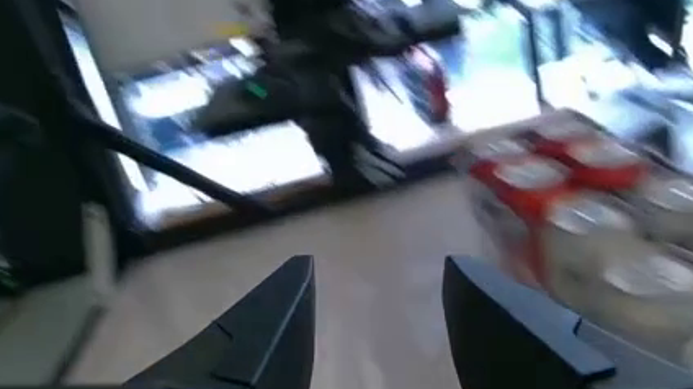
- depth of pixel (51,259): 83.7 centimeters
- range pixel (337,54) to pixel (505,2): 246.6 centimeters
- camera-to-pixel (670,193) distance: 37.1 centimeters
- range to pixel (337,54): 55.1 centimeters
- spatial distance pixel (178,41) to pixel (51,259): 236.7 centimeters
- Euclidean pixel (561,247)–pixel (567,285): 2.6 centimeters
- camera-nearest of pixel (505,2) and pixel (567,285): Pixel (567,285)
